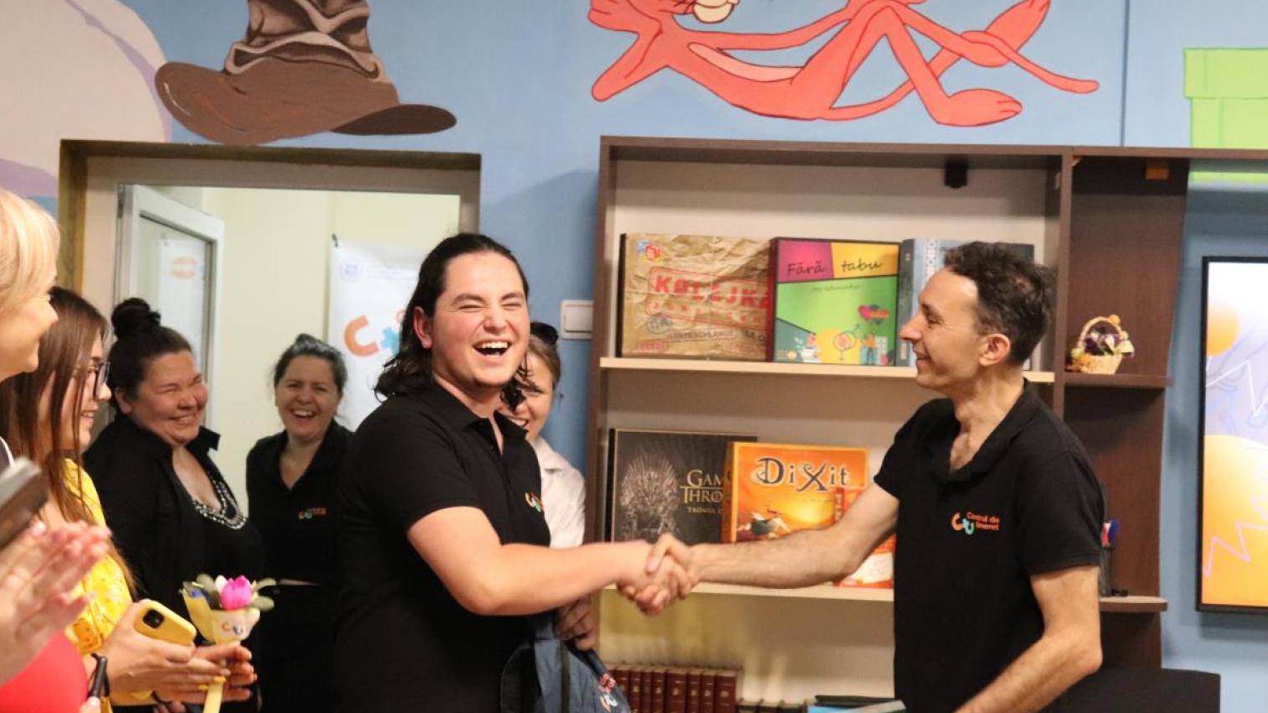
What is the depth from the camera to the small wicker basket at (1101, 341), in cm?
347.1
